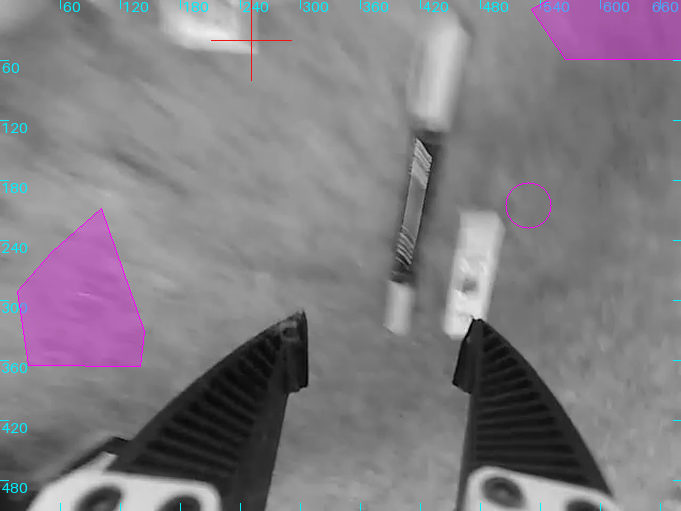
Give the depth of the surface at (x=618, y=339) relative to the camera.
247 millimeters
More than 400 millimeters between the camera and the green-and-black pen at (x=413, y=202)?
no
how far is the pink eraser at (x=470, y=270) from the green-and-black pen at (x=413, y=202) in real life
40 millimeters
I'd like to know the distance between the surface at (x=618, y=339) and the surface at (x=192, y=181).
223 millimeters
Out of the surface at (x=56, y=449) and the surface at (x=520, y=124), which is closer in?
the surface at (x=520, y=124)
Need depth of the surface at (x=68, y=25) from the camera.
191 millimeters
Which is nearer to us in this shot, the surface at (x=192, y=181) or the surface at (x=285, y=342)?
the surface at (x=285, y=342)
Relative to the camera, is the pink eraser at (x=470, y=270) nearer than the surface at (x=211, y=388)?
no
